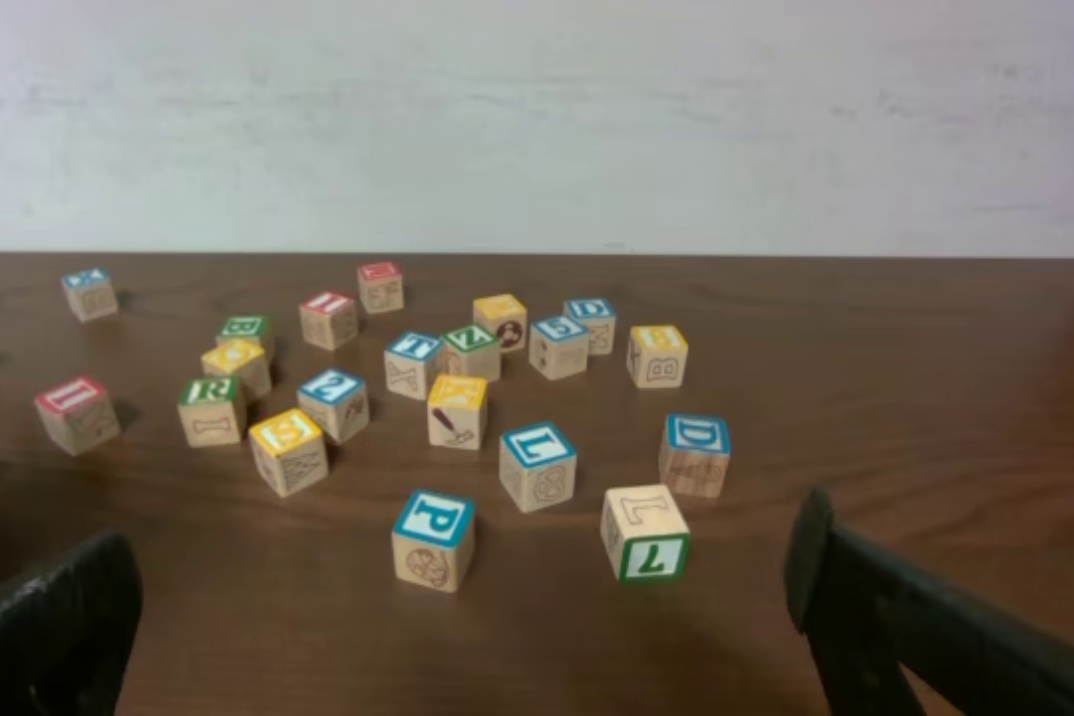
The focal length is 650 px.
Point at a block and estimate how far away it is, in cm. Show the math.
Location: (432, 537)
Edges: (422, 586), (444, 495)
Size in pixels = sqrt((444 - 422)**2 + (586 - 495)**2) = 94 px
Physical size ~ 4.2 cm
Distance from the camera = focal length * physical size / size in pixels = 650 * 4.2 / 94 = 29.0 cm
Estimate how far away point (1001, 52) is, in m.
0.52
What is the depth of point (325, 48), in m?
0.54
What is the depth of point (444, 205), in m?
0.61
